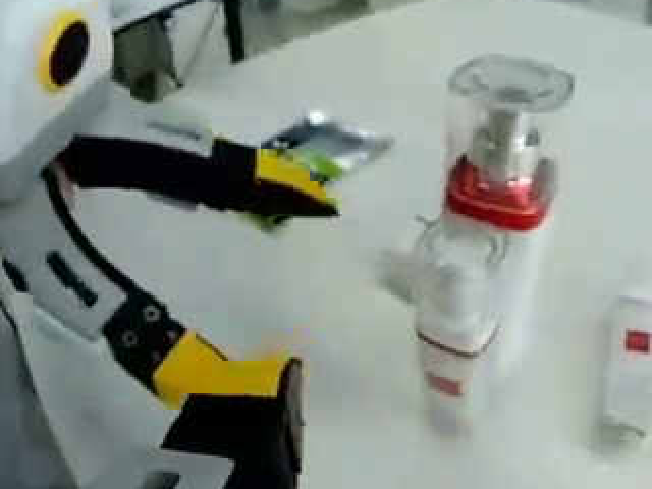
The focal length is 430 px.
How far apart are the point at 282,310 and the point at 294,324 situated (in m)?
0.015

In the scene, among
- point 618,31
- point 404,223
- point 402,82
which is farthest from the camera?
point 618,31

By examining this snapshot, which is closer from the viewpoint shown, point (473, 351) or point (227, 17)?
point (473, 351)

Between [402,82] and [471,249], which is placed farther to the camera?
[402,82]

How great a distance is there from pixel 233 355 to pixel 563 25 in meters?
0.814

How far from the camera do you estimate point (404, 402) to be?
22.1 centimetres

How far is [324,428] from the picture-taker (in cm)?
21.8

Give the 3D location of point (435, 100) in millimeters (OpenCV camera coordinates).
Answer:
(121, -164, 464)

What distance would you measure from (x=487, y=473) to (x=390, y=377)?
0.075 meters

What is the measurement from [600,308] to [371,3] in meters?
2.900

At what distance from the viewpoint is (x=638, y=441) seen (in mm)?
166

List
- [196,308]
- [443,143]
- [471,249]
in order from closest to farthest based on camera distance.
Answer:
[471,249]
[196,308]
[443,143]

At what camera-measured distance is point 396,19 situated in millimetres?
748

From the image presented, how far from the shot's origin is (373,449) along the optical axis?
205mm

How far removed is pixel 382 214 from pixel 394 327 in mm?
105

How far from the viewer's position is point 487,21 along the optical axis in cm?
70.5

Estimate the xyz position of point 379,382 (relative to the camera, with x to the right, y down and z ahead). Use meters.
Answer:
(0.026, 0.077, 0.234)

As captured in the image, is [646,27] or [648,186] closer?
[648,186]

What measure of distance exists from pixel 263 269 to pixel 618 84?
50.9 centimetres

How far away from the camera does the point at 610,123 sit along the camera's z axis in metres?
0.385

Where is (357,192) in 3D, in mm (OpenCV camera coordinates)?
(26, -43, 360)

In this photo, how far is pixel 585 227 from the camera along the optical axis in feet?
0.927

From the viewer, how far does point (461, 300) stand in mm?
136
